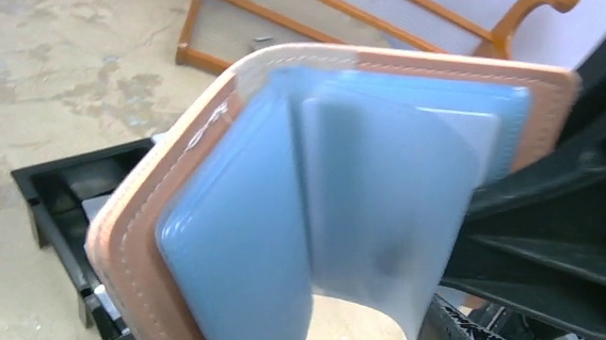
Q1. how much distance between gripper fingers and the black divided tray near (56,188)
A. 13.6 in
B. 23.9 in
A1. A

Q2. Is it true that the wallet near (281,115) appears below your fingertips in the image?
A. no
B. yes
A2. A

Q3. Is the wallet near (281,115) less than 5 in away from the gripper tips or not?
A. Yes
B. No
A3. A

